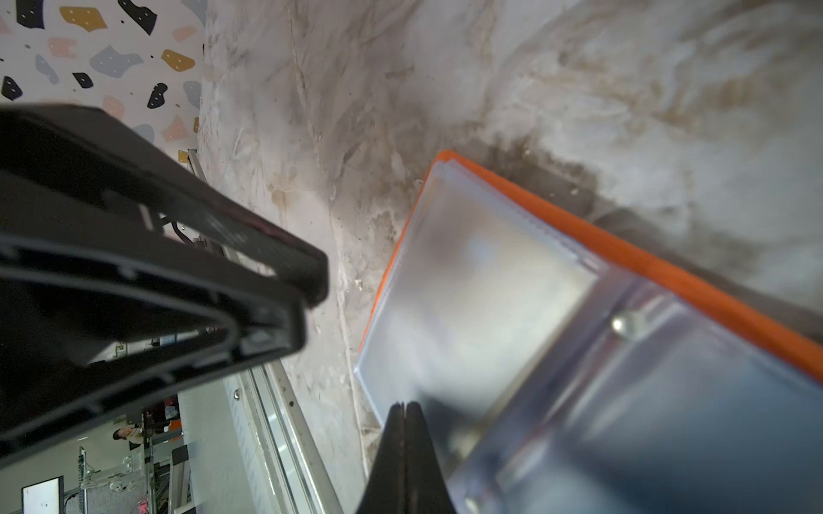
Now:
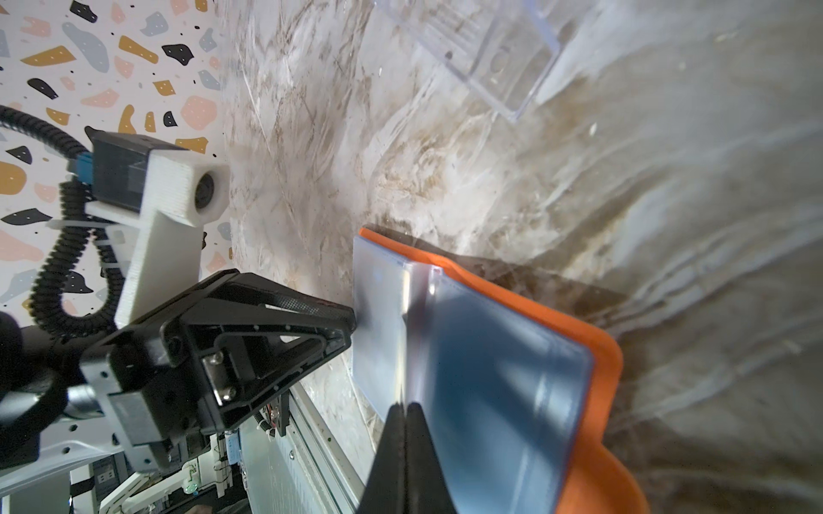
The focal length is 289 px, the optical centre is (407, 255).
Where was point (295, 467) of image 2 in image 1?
[239, 408]
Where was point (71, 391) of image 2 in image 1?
out of view
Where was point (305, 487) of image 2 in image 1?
[247, 435]
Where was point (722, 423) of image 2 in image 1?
out of view
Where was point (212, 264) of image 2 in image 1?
[169, 132]
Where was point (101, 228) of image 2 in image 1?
moved
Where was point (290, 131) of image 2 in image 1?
out of view
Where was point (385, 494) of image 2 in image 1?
on the gripper
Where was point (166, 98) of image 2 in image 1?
out of view
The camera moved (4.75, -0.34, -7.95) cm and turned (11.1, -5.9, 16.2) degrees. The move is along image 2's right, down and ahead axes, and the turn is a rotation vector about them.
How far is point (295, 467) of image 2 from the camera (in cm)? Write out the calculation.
In image 1: (239, 408)
Lens distortion: small, but non-square pixels can throw off triangulation
Depth ~ 34.6 cm
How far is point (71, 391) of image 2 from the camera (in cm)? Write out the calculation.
In image 1: out of view, so can't triangulate
Depth ~ 14.8 cm
